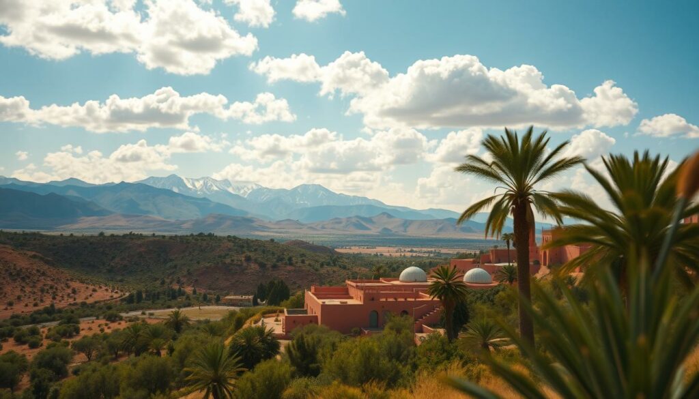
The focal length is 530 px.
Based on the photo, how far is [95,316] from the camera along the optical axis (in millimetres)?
70750

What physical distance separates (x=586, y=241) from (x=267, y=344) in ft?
76.2

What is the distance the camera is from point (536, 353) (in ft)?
16.6

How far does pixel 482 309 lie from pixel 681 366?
2915 cm

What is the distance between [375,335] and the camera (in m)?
34.5

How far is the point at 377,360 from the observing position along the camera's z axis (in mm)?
18500

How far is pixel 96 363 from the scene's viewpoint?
138ft

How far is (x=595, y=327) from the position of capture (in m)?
5.54

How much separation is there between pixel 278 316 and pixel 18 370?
68.7 ft

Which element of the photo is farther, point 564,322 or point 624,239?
point 624,239

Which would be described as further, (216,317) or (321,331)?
(216,317)

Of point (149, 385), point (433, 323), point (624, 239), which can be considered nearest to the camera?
point (624, 239)

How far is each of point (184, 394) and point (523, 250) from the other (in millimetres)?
21728

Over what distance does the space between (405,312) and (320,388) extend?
27833 millimetres

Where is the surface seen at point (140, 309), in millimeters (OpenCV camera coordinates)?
(-30870, 16370, 77812)

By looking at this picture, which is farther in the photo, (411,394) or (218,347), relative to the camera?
(218,347)

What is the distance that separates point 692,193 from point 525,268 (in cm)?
1273

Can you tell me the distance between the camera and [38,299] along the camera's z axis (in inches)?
3105

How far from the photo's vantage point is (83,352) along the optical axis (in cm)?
5000

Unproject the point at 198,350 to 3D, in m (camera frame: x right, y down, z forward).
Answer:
(-7.96, 7.98, 27.80)

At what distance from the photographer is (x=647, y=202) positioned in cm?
1291

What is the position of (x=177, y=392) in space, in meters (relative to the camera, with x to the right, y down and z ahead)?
(-9.82, 11.00, 29.94)

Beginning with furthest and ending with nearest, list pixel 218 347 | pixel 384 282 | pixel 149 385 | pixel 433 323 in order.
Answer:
1. pixel 384 282
2. pixel 433 323
3. pixel 149 385
4. pixel 218 347
